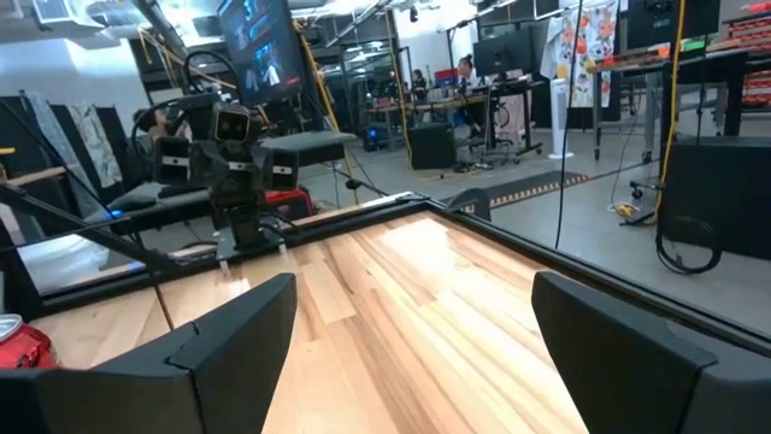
Q: Give the end-effector-frame move to the red can at (25,342), all three parts.
[a] left by 196 mm, up by 75 mm, forward by 69 mm
[b] left by 196 mm, down by 75 mm, forward by 69 mm
[c] right by 196 mm, up by 75 mm, forward by 69 mm
[d] right by 196 mm, down by 75 mm, forward by 69 mm
A: b
